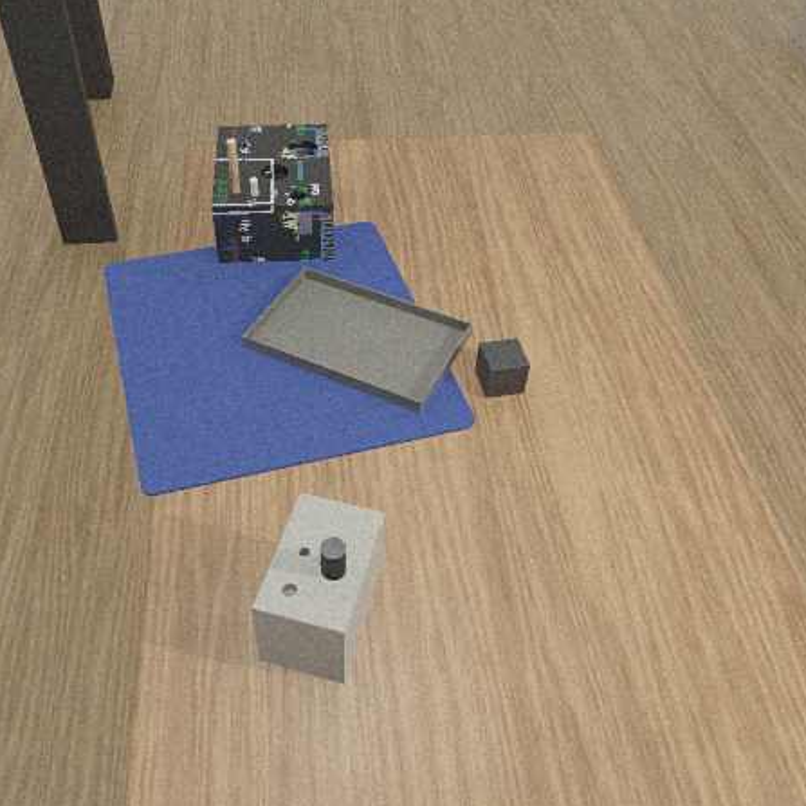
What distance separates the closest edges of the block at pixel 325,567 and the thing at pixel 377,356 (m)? 0.167 m
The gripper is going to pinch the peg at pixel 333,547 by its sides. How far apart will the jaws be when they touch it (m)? 0.017 m
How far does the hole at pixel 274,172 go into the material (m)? 0.011 m
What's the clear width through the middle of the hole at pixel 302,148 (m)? 0.033 m
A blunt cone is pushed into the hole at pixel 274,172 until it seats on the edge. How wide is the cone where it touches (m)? 0.030 m
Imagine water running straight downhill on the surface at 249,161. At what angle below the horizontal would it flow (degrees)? 0°
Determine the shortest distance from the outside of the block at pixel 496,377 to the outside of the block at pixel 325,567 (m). 0.210 m
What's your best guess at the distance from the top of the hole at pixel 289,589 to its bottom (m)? 0.008 m
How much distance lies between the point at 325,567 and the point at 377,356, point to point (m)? 0.306 m
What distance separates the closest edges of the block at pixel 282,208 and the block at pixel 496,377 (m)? 0.213 m
